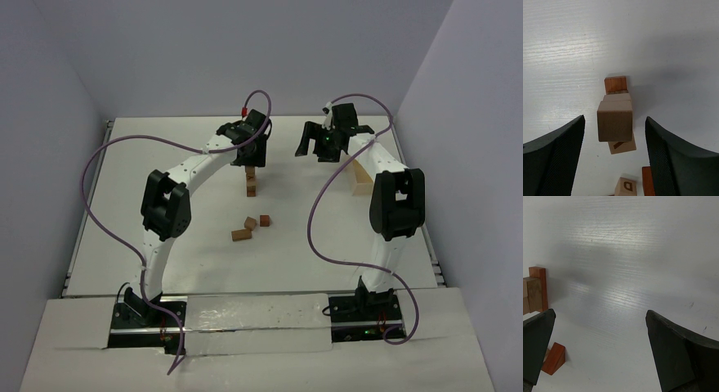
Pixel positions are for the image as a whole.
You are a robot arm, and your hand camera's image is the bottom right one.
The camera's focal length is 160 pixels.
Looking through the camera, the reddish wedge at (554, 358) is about 330 millimeters away.
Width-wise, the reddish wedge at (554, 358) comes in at 36 millimeters.
